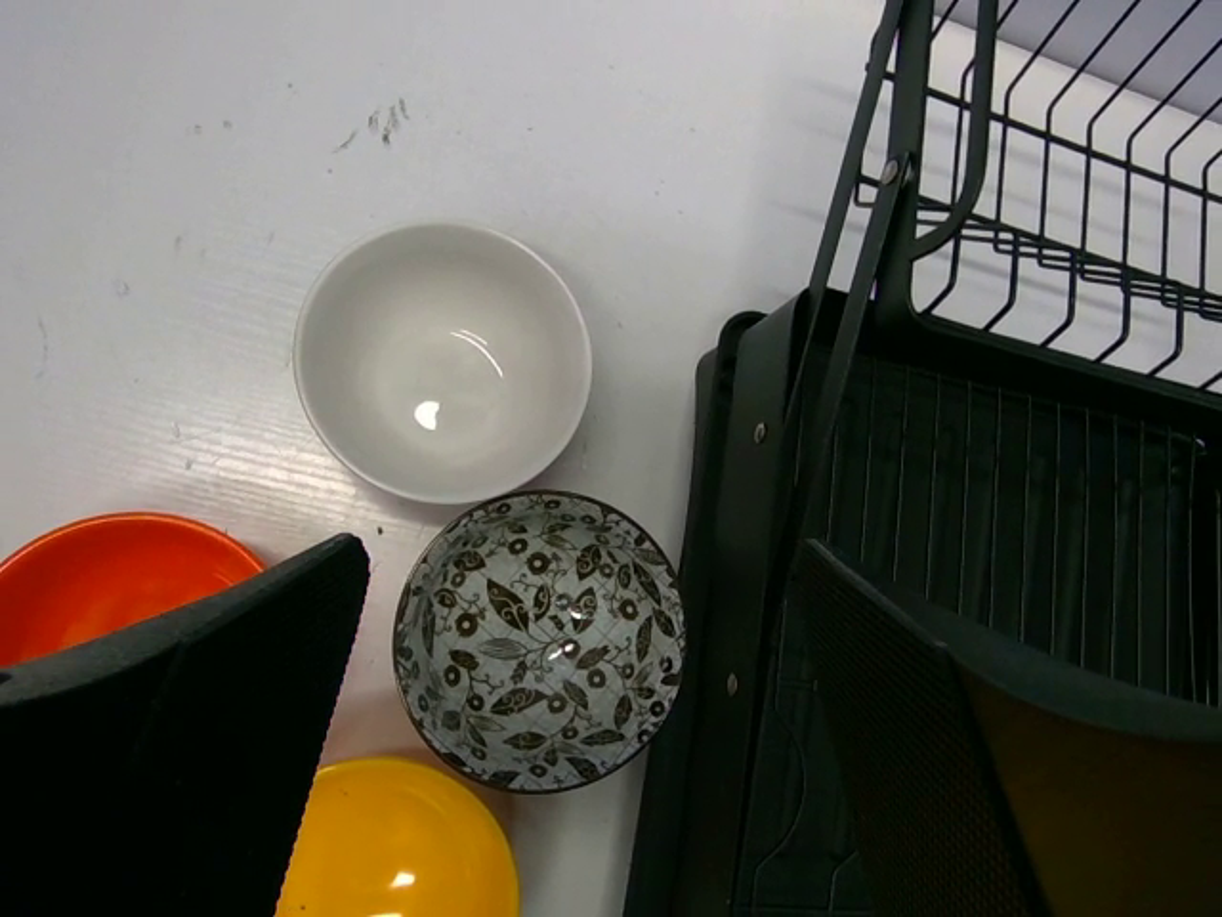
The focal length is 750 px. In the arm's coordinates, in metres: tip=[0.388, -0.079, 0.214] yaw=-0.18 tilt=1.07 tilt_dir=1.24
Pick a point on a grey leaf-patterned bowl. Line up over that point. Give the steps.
Grey leaf-patterned bowl: at (541, 616)
Where the gripper would land: (479, 571)
Offset right in the image: about 0.030 m
Offset up in the image: about -0.019 m
Image right, in the arm's axes = (cos(yaw), sin(yaw)) = (cos(-0.18), sin(-0.18)) = (0.984, -0.179)
Image up, in the arm's axes = (-sin(yaw), cos(yaw)) = (0.179, 0.984)
Move = offset right * image right + offset up * image up = 0.030 * (0.984, -0.179) + (-0.019) * (0.179, 0.984) = (0.026, -0.024) m
Goal = tip + move = (0.388, -0.079) + (0.026, -0.024) = (0.414, -0.103) m
Distance to move = sqrt(0.026^2 + (-0.024)^2) = 0.035 m
Already lined up (within 0.02 m)? 0.035 >= 0.02, so no
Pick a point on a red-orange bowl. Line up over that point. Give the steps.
Red-orange bowl: at (100, 574)
Where the gripper would land: (479, 571)
Offset right in the image: about -0.141 m
Offset up in the image: about -0.004 m
Image right, in the arm's axes = (cos(yaw), sin(yaw)) = (cos(-0.18), sin(-0.18)) = (0.984, -0.179)
Image up, in the arm's axes = (-sin(yaw), cos(yaw)) = (0.179, 0.984)
Move = offset right * image right + offset up * image up = -0.141 * (0.984, -0.179) + (-0.004) * (0.179, 0.984) = (-0.139, 0.021) m
Goal = tip + move = (0.388, -0.079) + (-0.139, 0.021) = (0.249, -0.058) m
Distance to move = sqrt((-0.139)^2 + 0.021^2) = 0.141 m
Already lined up (within 0.02 m)? 0.141 >= 0.02, so no
